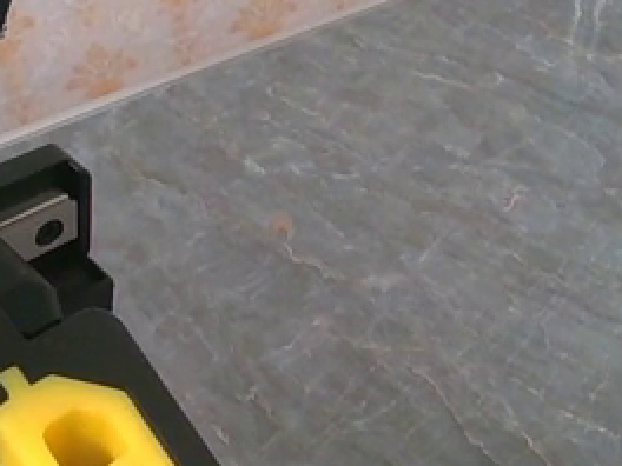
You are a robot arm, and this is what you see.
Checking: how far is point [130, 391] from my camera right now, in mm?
Approximately 138 millimetres
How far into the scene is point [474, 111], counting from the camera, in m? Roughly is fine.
Approximately 0.62 metres
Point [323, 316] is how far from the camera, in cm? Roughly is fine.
Approximately 51 centimetres
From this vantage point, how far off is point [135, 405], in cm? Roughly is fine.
Approximately 14 centimetres
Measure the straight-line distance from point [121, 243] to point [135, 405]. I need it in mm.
Approximately 428 millimetres
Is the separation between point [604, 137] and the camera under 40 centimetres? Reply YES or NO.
NO
